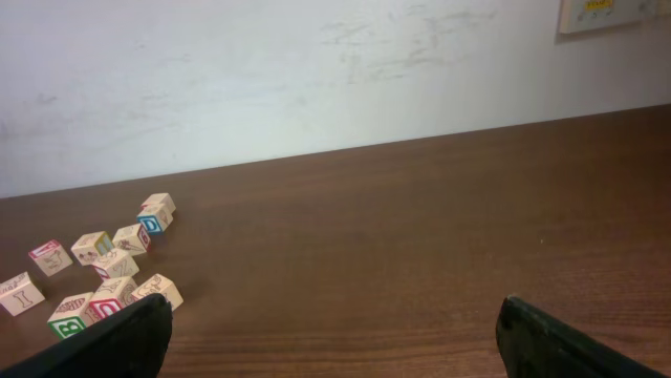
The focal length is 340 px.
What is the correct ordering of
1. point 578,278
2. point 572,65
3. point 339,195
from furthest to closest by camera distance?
point 572,65 > point 339,195 > point 578,278

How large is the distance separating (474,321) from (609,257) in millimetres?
151

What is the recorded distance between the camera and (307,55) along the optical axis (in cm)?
56.0

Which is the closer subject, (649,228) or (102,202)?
(649,228)

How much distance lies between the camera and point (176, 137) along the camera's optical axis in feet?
2.092

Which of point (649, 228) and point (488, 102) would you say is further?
point (488, 102)

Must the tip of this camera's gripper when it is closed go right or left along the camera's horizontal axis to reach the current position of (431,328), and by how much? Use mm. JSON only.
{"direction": "right", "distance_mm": 82}

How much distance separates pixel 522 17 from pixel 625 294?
43.1 centimetres

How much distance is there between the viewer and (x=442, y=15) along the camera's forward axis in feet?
1.718

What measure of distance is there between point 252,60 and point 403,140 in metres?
0.298

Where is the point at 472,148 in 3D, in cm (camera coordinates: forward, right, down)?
(55.3, 22.8, -6.4)

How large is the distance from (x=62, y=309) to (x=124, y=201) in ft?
0.983

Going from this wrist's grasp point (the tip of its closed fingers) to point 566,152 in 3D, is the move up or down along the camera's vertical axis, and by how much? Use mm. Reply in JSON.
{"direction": "up", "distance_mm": 85}

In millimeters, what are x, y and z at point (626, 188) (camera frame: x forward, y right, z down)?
(396, 346, 1)

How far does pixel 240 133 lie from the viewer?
2.068 ft

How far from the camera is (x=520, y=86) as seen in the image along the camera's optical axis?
0.574m

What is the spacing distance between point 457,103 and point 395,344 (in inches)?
17.82

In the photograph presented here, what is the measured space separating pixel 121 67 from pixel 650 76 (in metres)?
0.889

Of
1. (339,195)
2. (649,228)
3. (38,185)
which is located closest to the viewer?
(649,228)

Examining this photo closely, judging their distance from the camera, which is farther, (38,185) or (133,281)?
(38,185)

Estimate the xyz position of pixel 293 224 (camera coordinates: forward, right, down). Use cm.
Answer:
(44.7, -5.2, 4.8)

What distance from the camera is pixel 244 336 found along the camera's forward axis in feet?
0.992

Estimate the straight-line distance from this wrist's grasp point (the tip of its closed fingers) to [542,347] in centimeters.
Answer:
5.1

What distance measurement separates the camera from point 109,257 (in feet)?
1.289

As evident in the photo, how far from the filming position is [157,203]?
1.627 feet

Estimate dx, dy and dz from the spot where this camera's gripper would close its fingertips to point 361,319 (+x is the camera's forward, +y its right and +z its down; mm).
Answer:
(203, 25, 81)

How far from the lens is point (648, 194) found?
381 millimetres
